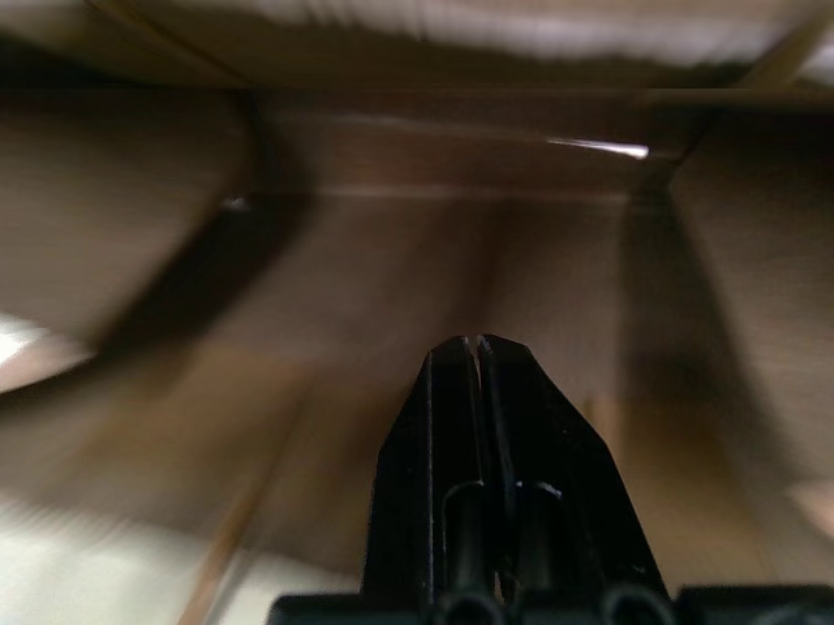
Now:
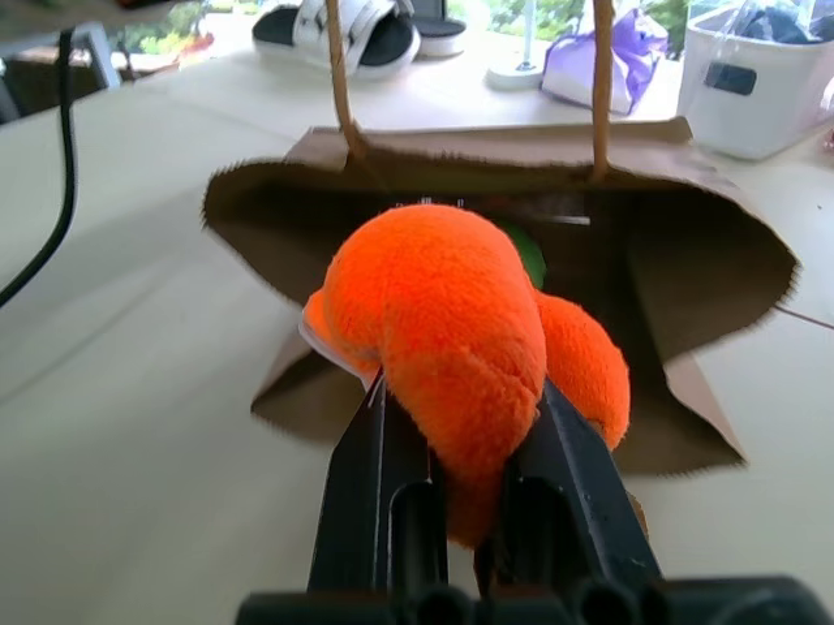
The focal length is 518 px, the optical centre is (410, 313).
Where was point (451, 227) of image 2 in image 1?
moved
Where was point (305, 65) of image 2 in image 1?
out of view
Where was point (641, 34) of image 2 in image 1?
out of view
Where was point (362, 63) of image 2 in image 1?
out of view
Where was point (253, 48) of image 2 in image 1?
out of view
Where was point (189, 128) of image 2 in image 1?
out of view
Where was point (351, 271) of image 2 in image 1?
moved
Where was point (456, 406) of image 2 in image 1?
moved
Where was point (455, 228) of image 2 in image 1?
moved
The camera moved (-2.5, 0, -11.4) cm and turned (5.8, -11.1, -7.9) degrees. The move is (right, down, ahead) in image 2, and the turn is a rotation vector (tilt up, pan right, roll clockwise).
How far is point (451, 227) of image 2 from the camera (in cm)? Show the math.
Match in image 1: it moved, so can't triangulate
Depth ~ 7.9 cm
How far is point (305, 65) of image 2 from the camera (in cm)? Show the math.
Match in image 1: out of view, so can't triangulate
Depth ~ 62.5 cm
